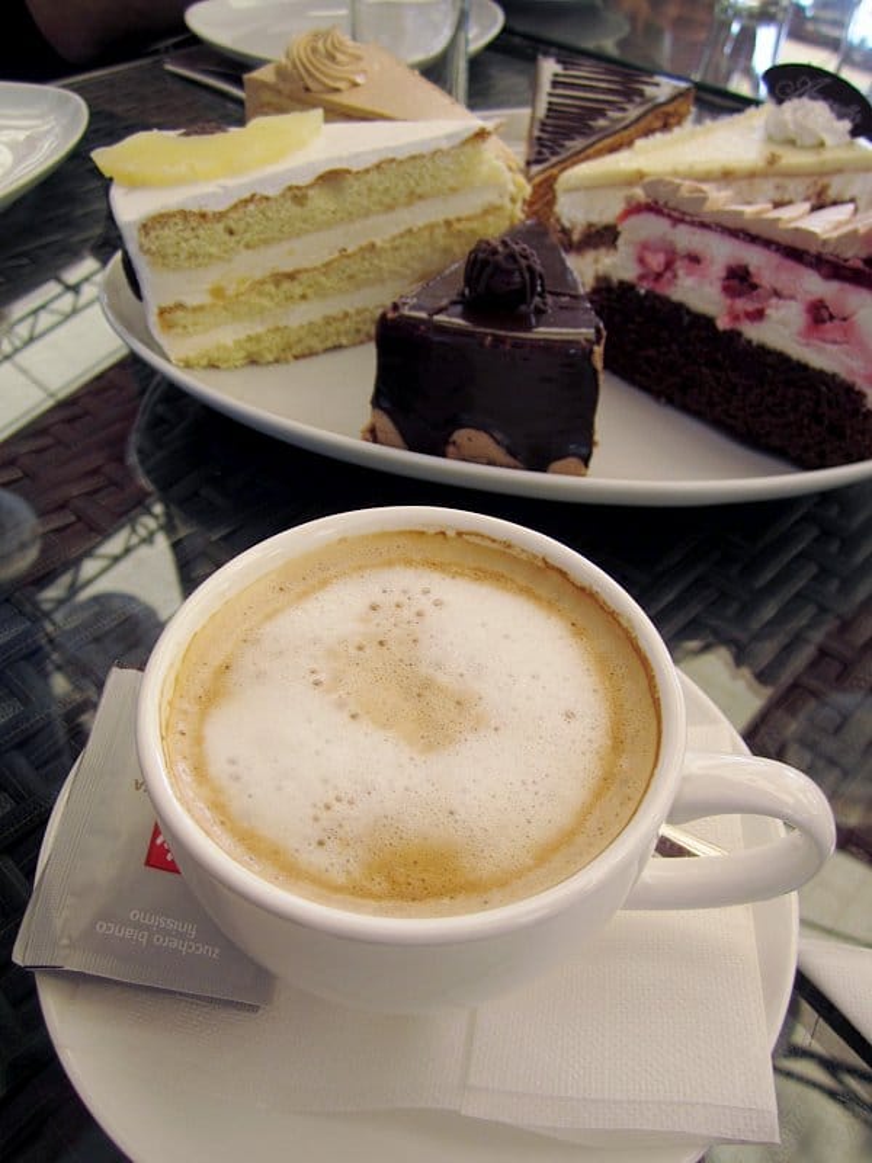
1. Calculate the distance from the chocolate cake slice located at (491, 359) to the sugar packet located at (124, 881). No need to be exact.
about 203 millimetres
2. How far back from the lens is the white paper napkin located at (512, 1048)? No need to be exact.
about 251 millimetres
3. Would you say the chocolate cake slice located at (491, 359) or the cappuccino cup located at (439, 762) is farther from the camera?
the chocolate cake slice
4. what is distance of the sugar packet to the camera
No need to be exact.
about 272 millimetres
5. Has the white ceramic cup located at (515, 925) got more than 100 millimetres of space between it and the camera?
yep
